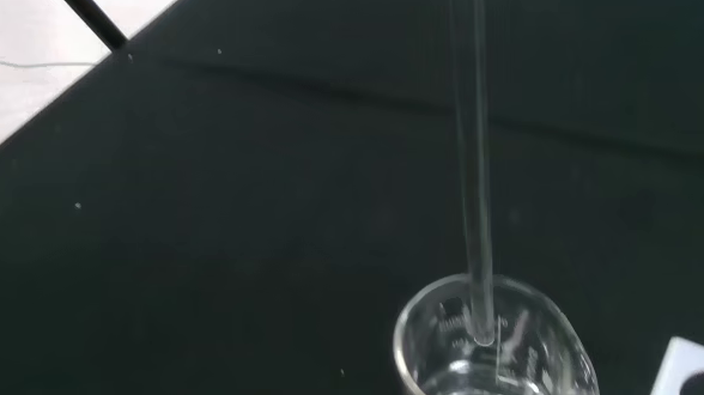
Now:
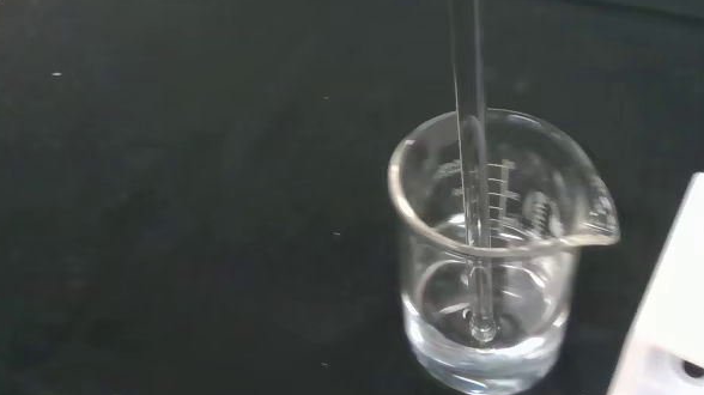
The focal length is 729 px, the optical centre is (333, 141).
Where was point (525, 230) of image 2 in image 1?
[519, 379]
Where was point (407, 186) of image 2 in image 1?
[410, 351]
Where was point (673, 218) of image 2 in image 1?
[659, 358]
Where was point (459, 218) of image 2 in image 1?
[458, 365]
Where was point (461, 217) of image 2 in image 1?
[461, 364]
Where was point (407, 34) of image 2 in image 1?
[407, 165]
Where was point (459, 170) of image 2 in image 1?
[457, 325]
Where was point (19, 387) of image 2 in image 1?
out of view
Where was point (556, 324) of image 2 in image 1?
out of view
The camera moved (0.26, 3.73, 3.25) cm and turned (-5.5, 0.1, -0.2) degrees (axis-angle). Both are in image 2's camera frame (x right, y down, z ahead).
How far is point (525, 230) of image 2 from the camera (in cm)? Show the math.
Same point in image 1: (519, 379)
Lens distortion: small
With the camera's turn undone = (519, 379) rotated by (5.5, -0.1, 0.2) degrees = (512, 304)
Shift in y = 304 - 230 = 74 px
Pixels from centre = 304 - 141 = 163 px
Depth = (focal length * move down - pixels from centre * move ahead) / shift = (729 * 3.73 - 163 * 3.25) / 74 = (2719.17 - 529.75) / 74 = 2189.42 / 74 = 29.6 cm
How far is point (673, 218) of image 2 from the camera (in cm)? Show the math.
Same point in image 1: (659, 358)
Lens distortion: small
With the camera's turn undone = (659, 358) rotated by (5.5, -0.1, 0.2) degrees = (649, 285)
Shift in y = 285 - 218 = 67 px
Pixels from centre = 285 - 141 = 144 px
Depth = (focal length * move down - pixels from centre * move ahead) / shift = (729 * 3.73 - 144 * 3.25) / 67 = (2719.17 - 468) / 67 = 2251.17 / 67 = 33.6 cm
